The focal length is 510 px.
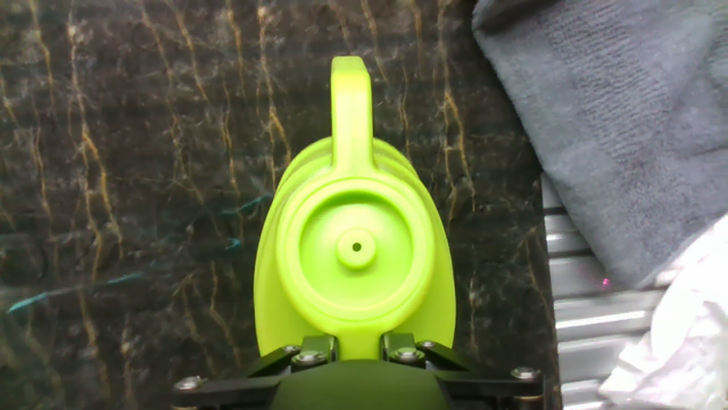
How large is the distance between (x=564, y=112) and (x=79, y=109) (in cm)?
39.3

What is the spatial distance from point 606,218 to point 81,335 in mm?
443

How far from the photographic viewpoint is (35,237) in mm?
413

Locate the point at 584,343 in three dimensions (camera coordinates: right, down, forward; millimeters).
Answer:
(195, 129, 465)

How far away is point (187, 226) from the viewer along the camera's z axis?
0.42 meters

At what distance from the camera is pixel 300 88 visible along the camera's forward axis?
0.42 meters

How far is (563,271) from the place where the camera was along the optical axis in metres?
0.46

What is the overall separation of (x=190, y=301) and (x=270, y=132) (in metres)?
0.15

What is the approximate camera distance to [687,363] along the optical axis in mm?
472

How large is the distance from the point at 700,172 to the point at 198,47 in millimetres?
433

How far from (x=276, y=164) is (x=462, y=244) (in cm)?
17.2

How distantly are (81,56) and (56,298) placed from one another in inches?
7.68

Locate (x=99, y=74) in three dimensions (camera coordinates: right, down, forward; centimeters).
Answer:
(-21.2, -9.9, 40.8)

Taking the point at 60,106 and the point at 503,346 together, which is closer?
the point at 60,106

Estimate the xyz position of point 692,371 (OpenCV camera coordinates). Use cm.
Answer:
(29.8, 15.7, 47.3)

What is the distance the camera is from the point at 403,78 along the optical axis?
0.43 m

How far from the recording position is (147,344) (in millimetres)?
428

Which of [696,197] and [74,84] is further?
[696,197]

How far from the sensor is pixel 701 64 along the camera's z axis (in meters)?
0.43

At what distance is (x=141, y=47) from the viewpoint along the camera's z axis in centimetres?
40.9

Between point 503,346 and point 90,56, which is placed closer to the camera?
point 90,56
